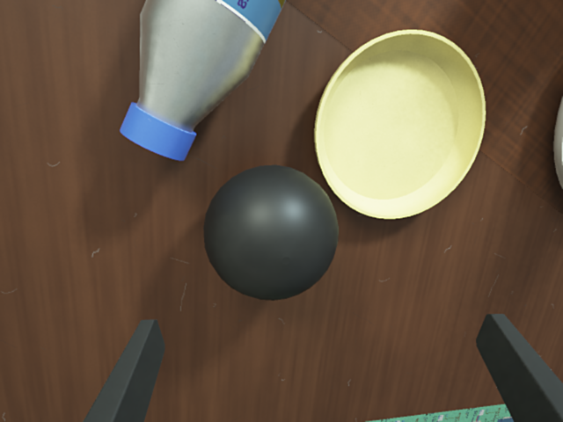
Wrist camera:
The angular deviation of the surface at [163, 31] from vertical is 53 deg.
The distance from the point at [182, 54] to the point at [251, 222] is 7.0 cm.
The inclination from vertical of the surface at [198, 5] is 80 deg.
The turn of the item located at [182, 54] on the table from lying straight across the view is 61 deg.
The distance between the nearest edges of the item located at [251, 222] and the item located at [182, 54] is 2.1 cm.
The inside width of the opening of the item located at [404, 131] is 9.8 cm.
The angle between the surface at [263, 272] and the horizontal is 22 deg.
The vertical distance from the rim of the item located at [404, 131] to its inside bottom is 1.2 cm.
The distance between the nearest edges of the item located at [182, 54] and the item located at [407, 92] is 3.9 cm.
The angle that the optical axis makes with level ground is 68 deg.
